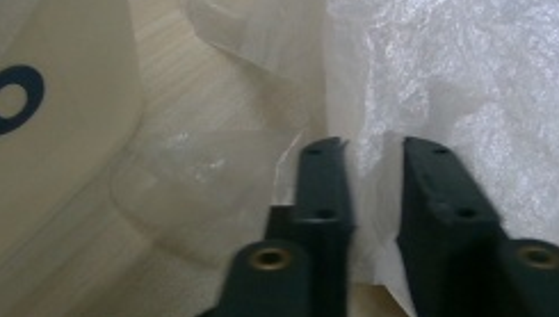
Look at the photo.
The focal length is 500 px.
Calculate the distance from the spot at pixel 30,293 to the spot at pixel 133,69. (Unit: centimetres) Tell me briefly. -> Close to 6.0 centimetres.
How far does the spot at pixel 288,60 sit from the spot at pixel 115,83 (centimetres)? Tell me briefly. -> Roughly 5.8 centimetres.
camera-to-spot at pixel 44,279 minus camera-to-spot at pixel 108,1 (centimetres)? Tell me briefly. -> by 2.0 centimetres
